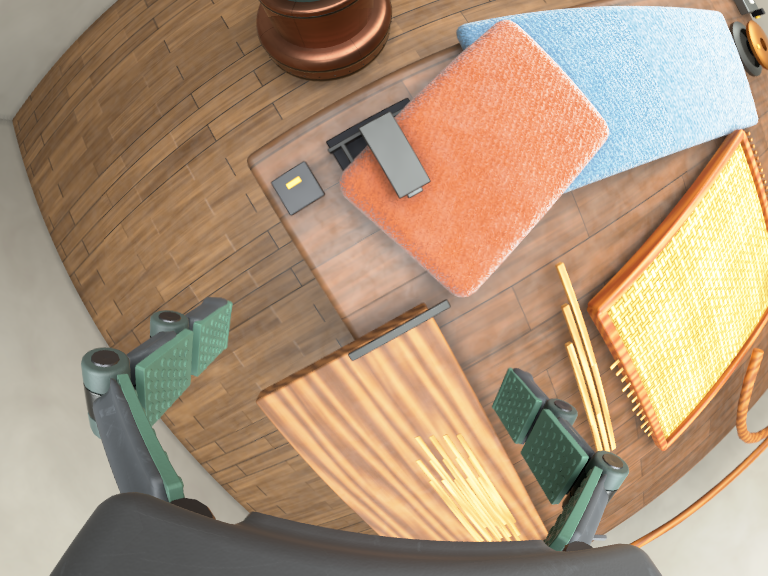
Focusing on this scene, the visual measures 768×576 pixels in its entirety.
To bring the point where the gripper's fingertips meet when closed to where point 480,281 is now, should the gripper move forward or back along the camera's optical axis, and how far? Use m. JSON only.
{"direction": "forward", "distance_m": 0.487}

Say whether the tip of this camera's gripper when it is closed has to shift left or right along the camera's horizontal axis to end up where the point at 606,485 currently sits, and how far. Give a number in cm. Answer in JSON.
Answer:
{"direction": "right", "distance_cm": 8.3}

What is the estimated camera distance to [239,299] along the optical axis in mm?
1447

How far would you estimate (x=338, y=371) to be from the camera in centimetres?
69.6

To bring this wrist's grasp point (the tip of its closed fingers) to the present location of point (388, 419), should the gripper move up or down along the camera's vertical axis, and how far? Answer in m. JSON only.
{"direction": "down", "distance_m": 0.248}

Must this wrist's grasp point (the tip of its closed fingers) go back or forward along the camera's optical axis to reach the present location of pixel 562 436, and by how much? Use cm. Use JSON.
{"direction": "back", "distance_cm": 5.2}

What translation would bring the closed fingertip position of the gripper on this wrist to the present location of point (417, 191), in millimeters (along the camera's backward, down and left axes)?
(-429, -200, -64)

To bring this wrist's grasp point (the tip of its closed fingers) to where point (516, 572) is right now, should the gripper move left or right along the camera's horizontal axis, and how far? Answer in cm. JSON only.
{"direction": "right", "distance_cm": 2.6}

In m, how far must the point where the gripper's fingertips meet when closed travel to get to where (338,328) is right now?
1.352

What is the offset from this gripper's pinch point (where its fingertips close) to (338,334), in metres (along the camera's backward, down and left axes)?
(-1.338, 0.164, 0.188)

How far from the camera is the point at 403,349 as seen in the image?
69.2 cm

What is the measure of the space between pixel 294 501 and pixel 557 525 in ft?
6.882

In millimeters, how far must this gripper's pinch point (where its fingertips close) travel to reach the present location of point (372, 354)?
533

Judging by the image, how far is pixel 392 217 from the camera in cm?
61.3

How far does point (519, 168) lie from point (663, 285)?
0.505 m

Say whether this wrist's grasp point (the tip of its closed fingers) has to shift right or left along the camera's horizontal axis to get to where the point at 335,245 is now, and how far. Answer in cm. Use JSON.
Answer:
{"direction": "left", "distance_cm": 8.8}

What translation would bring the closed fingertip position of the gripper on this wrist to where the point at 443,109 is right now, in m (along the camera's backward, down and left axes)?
(-0.403, -0.350, -0.112)

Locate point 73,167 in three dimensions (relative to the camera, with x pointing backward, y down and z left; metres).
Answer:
(-1.238, -0.607, 1.563)

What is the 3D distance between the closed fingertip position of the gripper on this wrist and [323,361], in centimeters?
57.2

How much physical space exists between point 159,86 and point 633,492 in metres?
2.572
